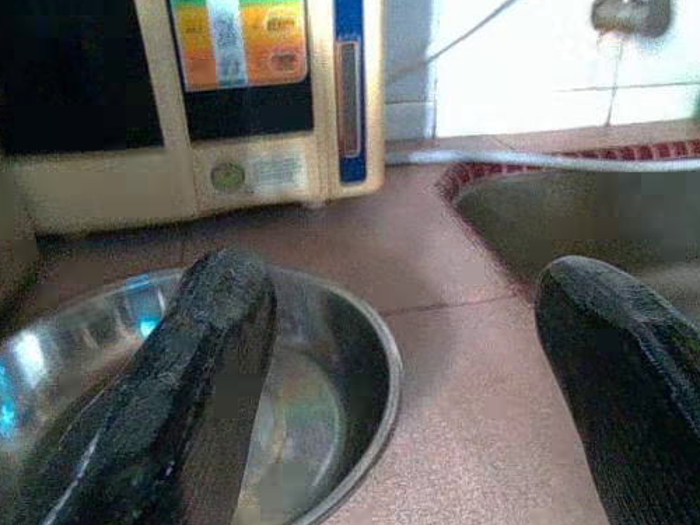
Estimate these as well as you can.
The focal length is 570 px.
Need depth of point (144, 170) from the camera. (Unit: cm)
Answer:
It's 32.2cm away.
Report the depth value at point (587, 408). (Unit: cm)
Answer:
Maybe 8.4cm.
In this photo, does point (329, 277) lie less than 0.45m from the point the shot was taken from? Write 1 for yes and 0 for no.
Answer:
1
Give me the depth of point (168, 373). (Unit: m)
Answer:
Close to 0.067m.
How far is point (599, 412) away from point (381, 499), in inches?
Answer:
Best guess: 5.4in.
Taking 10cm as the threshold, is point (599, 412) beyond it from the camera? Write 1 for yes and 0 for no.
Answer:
0
